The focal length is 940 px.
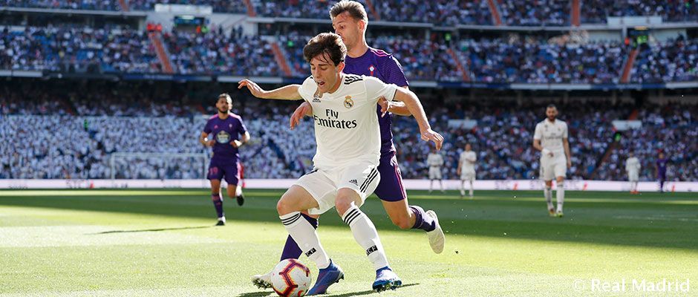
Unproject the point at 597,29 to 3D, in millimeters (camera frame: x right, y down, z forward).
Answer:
(16805, -8063, 63438)

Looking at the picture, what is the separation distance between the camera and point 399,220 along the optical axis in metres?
8.42

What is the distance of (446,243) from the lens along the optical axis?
1252 centimetres

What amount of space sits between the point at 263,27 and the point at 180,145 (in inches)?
528

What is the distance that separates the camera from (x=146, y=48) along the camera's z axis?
56.7 metres

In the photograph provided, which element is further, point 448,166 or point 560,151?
point 448,166

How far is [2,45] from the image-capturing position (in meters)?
54.3

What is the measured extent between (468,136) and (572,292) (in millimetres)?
49798

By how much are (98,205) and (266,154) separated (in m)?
27.0

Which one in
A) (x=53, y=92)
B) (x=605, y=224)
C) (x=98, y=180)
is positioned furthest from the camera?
(x=53, y=92)

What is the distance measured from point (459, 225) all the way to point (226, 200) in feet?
44.2

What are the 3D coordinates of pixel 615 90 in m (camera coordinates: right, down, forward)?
(17.93, -3.86, 62.97)

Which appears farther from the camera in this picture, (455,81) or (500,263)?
(455,81)

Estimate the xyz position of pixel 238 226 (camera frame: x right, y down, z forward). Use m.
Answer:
(-1.97, 1.38, 16.72)

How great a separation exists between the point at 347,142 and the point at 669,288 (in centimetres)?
277

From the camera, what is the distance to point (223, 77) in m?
56.3

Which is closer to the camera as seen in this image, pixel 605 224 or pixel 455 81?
pixel 605 224

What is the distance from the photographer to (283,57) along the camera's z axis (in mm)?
58562

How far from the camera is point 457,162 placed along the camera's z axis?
5388 centimetres

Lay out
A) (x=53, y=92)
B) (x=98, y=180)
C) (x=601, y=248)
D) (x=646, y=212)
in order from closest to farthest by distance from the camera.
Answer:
(x=601, y=248) < (x=646, y=212) < (x=98, y=180) < (x=53, y=92)

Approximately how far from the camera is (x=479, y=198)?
103 ft

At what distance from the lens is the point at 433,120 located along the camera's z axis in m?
58.7

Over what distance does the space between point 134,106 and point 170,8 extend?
7465 millimetres
